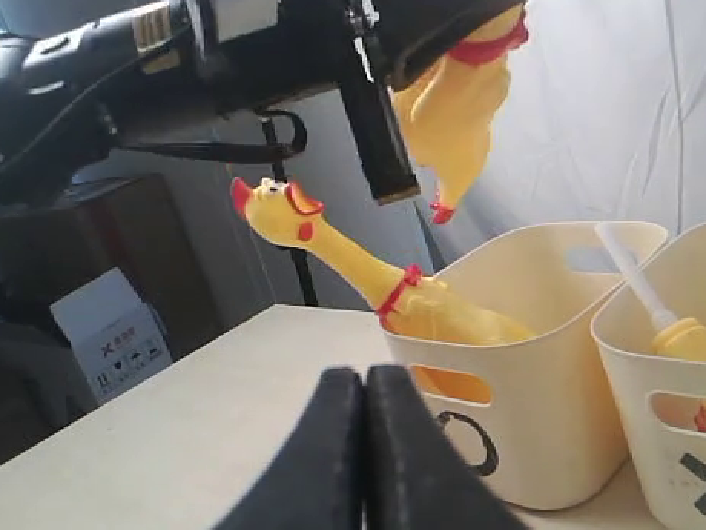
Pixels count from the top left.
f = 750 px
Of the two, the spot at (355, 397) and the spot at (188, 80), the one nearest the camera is the spot at (355, 397).
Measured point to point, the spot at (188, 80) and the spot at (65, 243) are 65.8 in apart.
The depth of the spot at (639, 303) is 21.6 in.
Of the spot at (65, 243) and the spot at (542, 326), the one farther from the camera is the spot at (65, 243).
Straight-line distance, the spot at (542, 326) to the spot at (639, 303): 8.2 in.
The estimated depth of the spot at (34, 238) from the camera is 77.4 in.
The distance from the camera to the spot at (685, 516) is 19.2 in.
